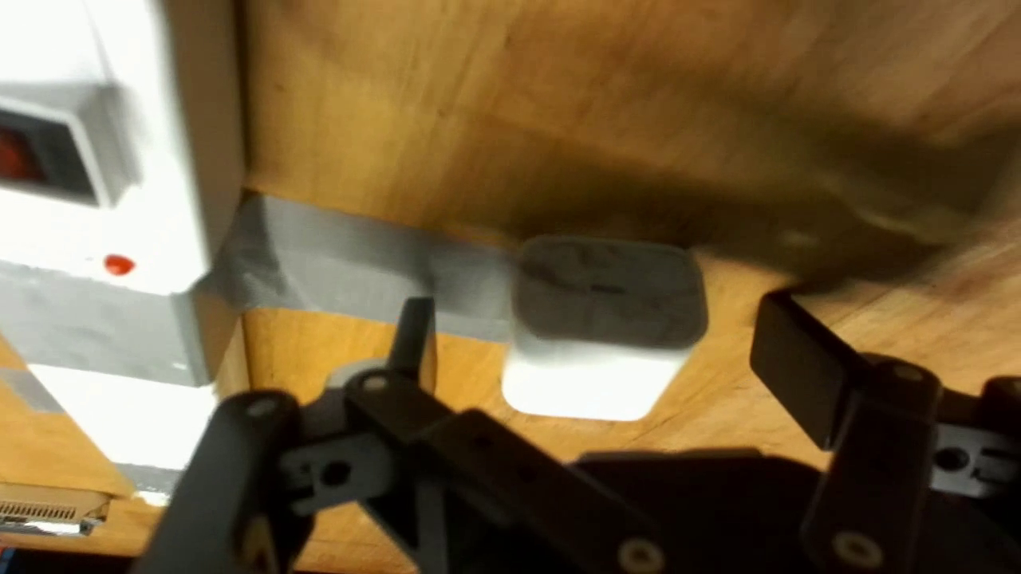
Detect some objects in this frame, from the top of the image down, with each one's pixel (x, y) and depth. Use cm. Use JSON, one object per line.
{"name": "white power strip", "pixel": [121, 147], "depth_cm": 8.3}
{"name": "gray duct tape", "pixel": [277, 253], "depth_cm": 15.1}
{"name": "gray duct tape", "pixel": [50, 317], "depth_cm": 12.6}
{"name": "white plastic box", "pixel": [601, 328], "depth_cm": 12.3}
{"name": "gray duct tape", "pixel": [23, 383], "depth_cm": 23.1}
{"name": "gray duct tape", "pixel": [145, 479], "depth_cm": 23.3}

